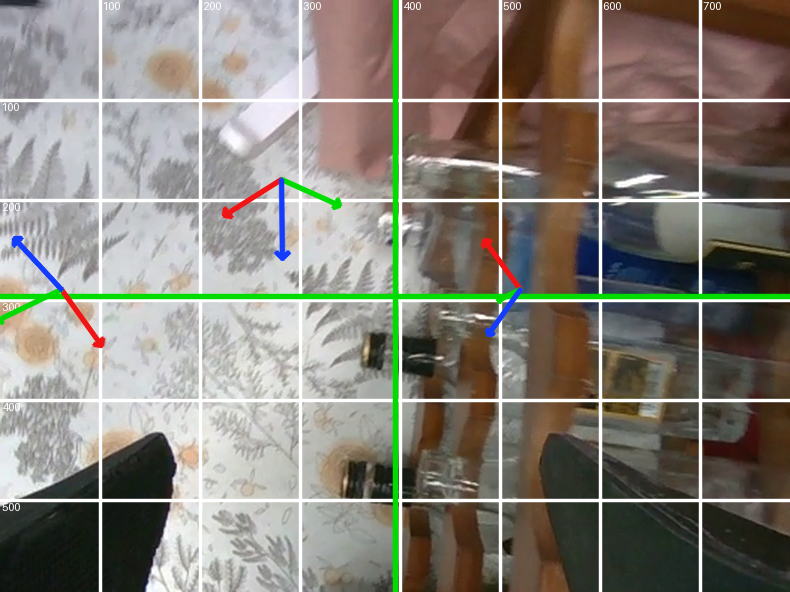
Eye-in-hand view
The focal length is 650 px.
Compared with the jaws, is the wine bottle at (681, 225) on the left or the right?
right
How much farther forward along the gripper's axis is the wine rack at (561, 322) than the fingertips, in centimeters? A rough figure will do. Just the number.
10
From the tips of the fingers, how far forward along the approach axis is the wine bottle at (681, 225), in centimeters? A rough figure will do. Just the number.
23
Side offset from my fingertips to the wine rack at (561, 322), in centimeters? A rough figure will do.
8 right
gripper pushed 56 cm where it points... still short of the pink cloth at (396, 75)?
No.
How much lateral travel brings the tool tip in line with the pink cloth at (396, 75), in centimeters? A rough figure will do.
2 right
